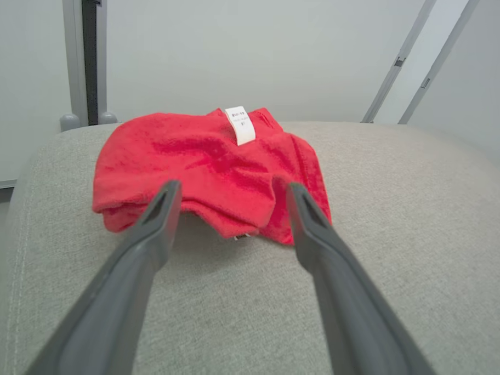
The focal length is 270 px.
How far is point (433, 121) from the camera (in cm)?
98.2
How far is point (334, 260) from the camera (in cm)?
6.9
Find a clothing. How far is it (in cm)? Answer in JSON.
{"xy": [165, 146], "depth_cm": 19.7}
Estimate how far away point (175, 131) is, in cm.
20.5
